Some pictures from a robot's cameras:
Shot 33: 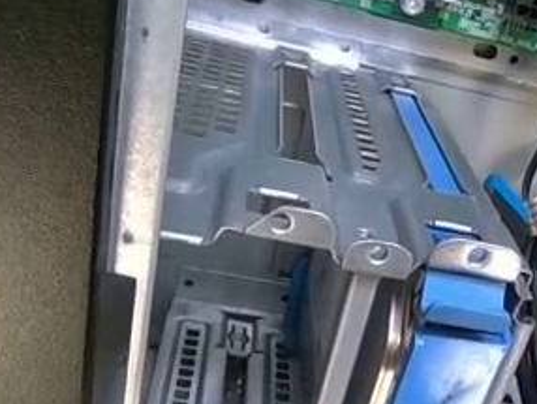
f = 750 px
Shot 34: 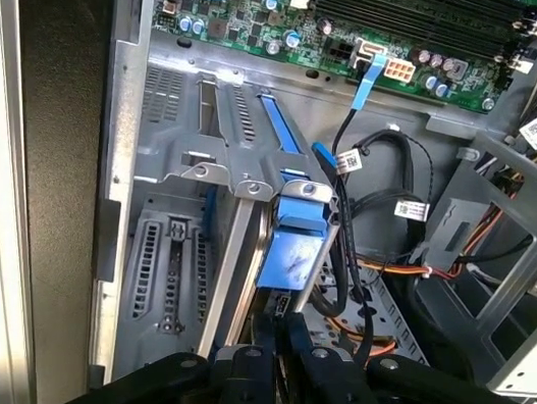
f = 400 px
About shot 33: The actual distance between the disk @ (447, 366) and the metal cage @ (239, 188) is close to 54 mm.
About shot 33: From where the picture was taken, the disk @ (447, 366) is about 144 mm away.
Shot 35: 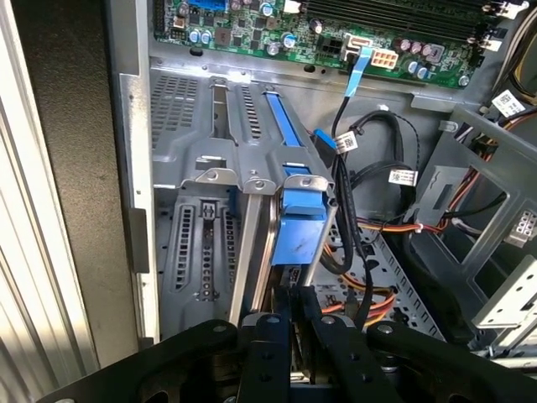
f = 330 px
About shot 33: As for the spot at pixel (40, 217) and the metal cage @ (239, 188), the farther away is the metal cage @ (239, 188).
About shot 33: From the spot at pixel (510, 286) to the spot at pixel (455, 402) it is 29 mm.
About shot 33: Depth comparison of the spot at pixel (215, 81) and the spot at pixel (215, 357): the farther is the spot at pixel (215, 357).
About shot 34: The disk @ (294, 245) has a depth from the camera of 148 mm.
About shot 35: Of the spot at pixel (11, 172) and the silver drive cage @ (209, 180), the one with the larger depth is the spot at pixel (11, 172).
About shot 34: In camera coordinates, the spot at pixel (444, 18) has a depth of 250 mm.
